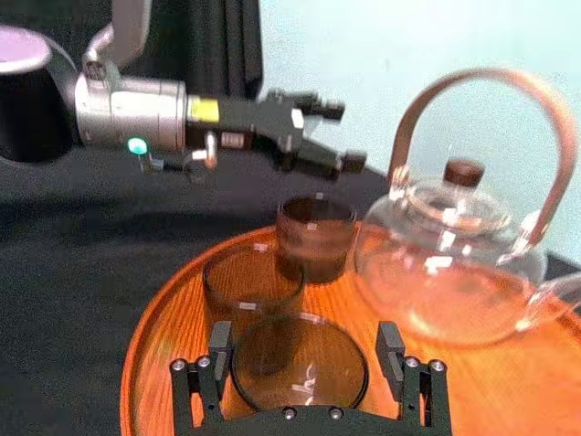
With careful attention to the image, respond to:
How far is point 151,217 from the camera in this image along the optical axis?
1.415 feet

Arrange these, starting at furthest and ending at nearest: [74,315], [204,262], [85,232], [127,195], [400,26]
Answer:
[400,26], [127,195], [85,232], [204,262], [74,315]

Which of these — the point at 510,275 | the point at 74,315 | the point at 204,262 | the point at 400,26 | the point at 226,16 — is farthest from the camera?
the point at 226,16

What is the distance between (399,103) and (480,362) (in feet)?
1.454

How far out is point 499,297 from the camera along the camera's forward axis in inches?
9.85

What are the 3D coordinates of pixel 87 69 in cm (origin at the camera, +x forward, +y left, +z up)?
(26.3, 14.9, 10.9)

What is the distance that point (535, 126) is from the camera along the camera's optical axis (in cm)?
42.0

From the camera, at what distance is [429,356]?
10.06 inches

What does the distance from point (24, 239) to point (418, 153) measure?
53.5cm

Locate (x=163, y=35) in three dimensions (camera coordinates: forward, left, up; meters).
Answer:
(0.872, 0.308, 0.442)

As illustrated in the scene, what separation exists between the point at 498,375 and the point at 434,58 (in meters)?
0.439

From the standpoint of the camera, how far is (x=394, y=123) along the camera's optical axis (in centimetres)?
60.2

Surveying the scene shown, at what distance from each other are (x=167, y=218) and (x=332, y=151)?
0.749 feet

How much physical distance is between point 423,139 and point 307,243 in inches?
13.53

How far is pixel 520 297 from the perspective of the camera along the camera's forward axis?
24.8cm

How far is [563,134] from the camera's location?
0.215 meters

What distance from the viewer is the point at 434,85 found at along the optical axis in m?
0.271

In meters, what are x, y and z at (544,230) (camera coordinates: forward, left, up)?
(0.232, -0.166, -0.008)

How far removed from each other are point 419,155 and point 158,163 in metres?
0.401

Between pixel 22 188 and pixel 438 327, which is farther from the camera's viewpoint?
pixel 22 188

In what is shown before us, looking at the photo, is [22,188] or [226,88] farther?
[226,88]

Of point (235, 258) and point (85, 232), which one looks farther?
point (85, 232)

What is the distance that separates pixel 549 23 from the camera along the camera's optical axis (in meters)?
0.391
